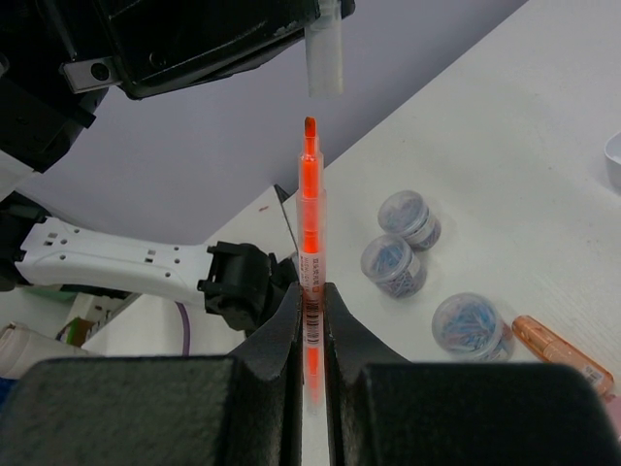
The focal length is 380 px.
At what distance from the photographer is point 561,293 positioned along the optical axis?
0.347 metres

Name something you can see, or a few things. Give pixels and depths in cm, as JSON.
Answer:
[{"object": "orange pen", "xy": [310, 224], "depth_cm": 12.5}]

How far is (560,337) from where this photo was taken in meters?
0.329

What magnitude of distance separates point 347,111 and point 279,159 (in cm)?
14.8

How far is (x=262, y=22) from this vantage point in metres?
0.110

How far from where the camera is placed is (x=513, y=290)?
1.225ft

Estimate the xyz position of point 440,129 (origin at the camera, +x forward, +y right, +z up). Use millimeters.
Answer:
(550, 176, 158)

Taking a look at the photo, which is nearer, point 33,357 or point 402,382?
point 402,382

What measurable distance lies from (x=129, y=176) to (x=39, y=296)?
7.829 feet

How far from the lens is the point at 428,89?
61.2cm

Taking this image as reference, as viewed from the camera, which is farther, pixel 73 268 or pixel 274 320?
pixel 73 268

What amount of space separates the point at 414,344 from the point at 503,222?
0.540ft

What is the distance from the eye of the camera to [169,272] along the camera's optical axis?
0.408m

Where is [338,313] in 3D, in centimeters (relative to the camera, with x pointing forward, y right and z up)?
(11.2, 0.6, -2.2)

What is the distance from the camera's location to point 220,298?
415mm

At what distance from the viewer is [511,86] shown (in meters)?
0.508

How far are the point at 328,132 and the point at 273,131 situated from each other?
0.328 feet

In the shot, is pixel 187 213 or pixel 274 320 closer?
pixel 274 320
